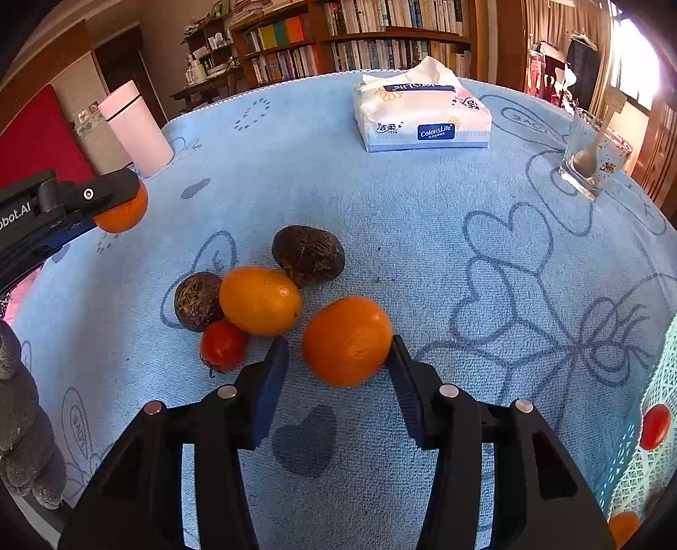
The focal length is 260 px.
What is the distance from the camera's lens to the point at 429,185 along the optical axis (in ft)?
0.584

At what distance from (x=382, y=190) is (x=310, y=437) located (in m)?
0.165

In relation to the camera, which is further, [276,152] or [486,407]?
[276,152]

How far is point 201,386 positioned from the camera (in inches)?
4.91

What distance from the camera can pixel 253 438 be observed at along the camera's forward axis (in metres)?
0.063

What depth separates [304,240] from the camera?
12.5 centimetres

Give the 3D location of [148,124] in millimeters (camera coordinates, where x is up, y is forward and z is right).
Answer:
(222, 255, -271)

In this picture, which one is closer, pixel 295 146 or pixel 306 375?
pixel 306 375

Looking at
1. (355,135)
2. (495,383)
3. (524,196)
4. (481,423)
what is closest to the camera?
(481,423)

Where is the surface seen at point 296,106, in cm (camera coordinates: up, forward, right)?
(22.9, 29.3, -5.2)

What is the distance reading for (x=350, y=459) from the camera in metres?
0.097

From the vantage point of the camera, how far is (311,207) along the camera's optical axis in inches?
7.26

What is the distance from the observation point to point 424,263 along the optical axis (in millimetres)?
145

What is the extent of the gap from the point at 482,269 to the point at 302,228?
105 mm

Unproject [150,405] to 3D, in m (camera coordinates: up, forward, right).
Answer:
(-0.043, 0.063, -0.062)

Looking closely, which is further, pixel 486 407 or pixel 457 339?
pixel 457 339

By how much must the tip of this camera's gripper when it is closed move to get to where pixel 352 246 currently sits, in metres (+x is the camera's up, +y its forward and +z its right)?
(0.056, 0.031, 0.010)

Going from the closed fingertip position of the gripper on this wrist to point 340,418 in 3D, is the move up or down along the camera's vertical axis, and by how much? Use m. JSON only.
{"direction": "down", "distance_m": 0.029}

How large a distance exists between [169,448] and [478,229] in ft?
0.626

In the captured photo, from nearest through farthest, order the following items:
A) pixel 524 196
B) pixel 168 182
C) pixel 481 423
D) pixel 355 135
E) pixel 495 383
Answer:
pixel 481 423, pixel 495 383, pixel 524 196, pixel 355 135, pixel 168 182

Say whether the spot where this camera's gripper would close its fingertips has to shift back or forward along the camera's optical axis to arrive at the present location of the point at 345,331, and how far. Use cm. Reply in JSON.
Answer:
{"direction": "back", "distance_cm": 2.7}

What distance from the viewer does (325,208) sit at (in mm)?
182

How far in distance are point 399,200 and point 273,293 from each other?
11.0 centimetres

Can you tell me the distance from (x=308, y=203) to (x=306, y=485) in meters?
0.179

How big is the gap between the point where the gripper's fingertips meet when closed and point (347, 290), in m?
0.034

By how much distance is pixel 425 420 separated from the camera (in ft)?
0.220

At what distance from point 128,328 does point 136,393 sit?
0.056 metres
